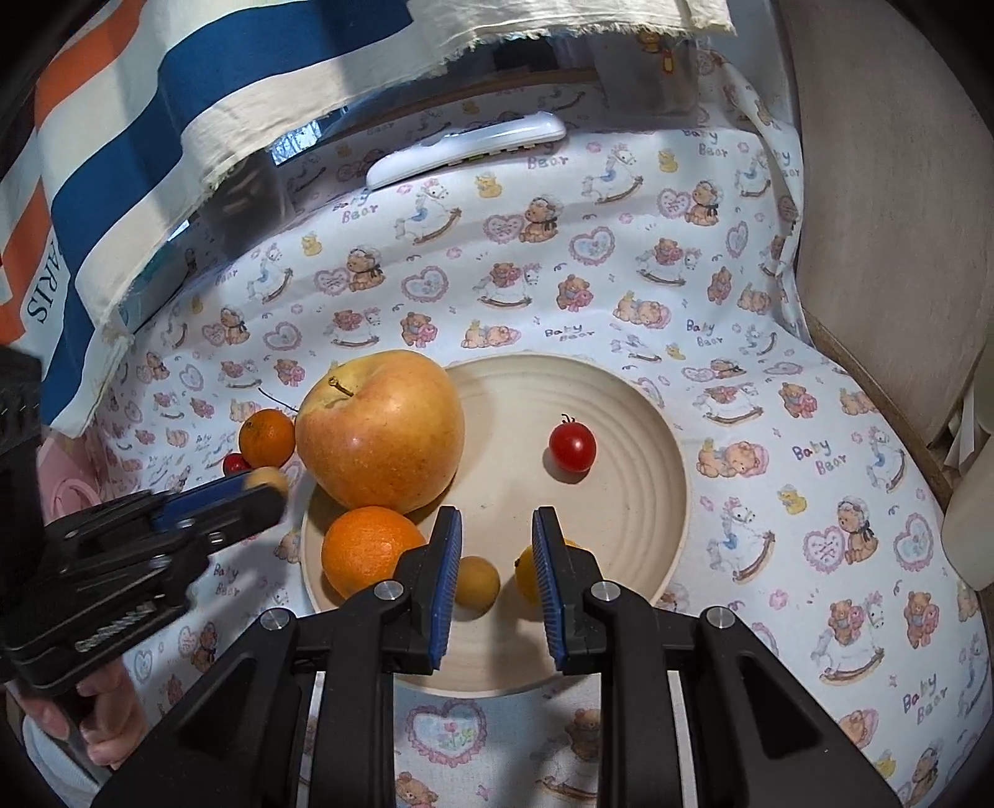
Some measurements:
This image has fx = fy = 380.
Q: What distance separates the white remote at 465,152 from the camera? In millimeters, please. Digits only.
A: 202
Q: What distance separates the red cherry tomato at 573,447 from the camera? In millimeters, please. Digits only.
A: 185
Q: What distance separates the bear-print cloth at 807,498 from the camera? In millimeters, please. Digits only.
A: 154
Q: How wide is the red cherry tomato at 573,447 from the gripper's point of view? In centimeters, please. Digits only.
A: 2.4
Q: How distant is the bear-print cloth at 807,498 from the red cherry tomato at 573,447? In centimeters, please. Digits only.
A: 13.9
